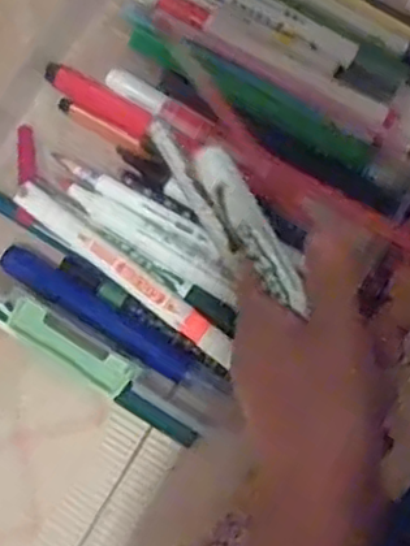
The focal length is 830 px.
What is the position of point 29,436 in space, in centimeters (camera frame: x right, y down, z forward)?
(-9.3, 8.5, 45.7)

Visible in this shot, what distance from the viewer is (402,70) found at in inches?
17.85

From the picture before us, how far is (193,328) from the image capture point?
433 millimetres

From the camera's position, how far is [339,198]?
422mm

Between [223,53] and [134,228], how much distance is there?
11.0 cm

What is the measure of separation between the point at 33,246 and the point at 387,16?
23.3cm

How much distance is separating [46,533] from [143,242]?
15.9cm

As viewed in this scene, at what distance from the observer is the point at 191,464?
446 millimetres

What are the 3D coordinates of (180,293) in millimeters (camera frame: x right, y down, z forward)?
(-13, 10, 442)

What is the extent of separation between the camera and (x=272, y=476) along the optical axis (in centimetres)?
41.3

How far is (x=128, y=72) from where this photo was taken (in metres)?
0.462

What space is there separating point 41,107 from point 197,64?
0.092 meters

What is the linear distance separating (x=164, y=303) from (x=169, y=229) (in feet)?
0.133

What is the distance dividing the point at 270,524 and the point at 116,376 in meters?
0.102

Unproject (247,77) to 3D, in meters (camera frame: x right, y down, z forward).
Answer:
(0.024, -0.109, 0.455)

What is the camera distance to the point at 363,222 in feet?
1.357

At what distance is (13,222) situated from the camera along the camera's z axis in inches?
18.06

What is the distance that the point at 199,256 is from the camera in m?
0.442
